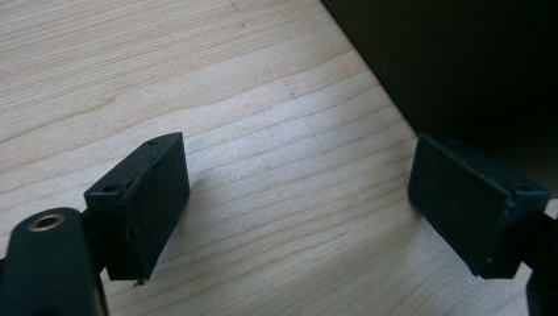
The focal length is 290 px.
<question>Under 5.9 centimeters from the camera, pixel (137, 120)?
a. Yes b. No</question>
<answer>b</answer>
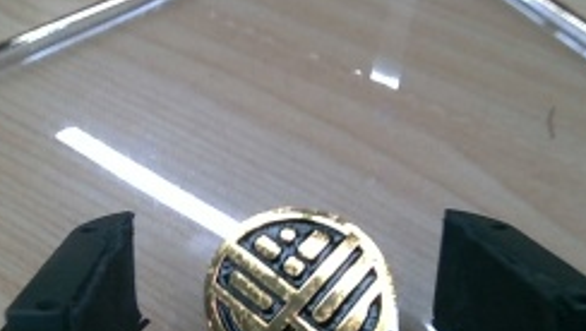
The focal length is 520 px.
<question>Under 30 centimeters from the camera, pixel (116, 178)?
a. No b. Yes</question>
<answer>b</answer>
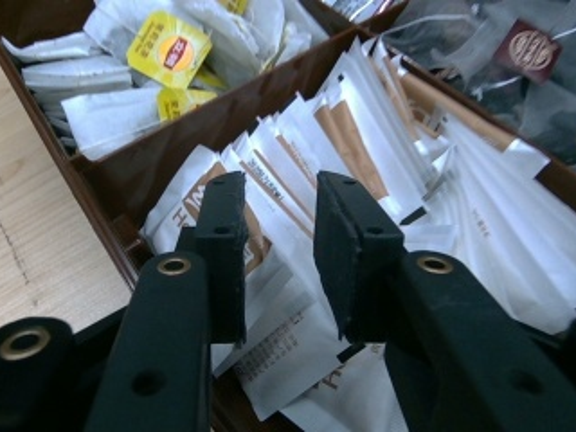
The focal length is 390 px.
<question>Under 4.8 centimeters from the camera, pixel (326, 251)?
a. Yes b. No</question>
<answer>b</answer>
